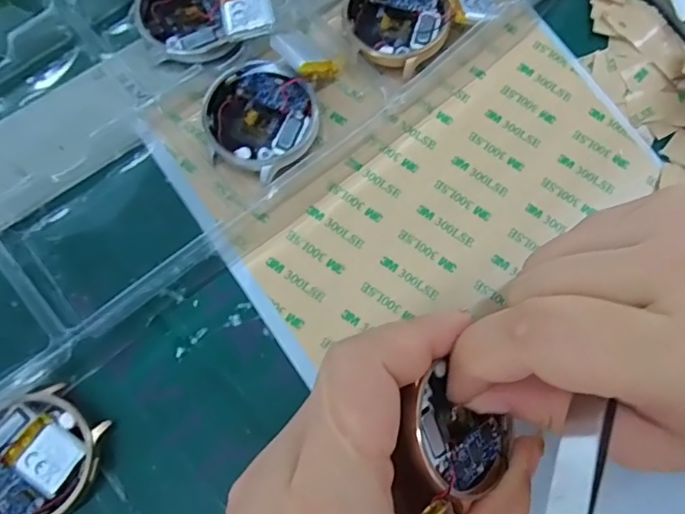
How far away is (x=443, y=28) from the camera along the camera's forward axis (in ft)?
0.741

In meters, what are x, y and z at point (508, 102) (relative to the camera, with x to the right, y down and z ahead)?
(0.072, -0.065, 0.226)

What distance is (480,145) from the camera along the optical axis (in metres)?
0.222

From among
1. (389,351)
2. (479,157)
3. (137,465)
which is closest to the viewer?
(389,351)

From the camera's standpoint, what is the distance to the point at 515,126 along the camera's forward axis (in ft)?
0.729

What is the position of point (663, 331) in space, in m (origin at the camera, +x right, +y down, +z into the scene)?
(0.075, 0.017, 0.114)

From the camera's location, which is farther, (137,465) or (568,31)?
(568,31)

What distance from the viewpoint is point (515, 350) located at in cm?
12.8

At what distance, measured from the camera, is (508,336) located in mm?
130

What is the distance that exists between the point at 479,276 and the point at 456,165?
0.157 feet

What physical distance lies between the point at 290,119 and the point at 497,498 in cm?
15.8

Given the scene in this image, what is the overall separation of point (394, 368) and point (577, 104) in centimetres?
15.5

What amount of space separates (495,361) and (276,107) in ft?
0.464

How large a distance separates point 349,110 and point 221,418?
0.434ft

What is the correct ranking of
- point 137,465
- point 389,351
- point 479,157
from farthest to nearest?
point 479,157
point 137,465
point 389,351

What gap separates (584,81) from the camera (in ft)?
0.736

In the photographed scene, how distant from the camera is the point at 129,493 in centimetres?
19.7

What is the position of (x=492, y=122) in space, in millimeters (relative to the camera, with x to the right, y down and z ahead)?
(65, -56, 224)

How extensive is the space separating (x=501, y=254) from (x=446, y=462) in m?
0.092

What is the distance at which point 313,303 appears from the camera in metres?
0.208

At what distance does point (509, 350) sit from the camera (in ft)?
0.424

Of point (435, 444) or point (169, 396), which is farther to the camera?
point (169, 396)
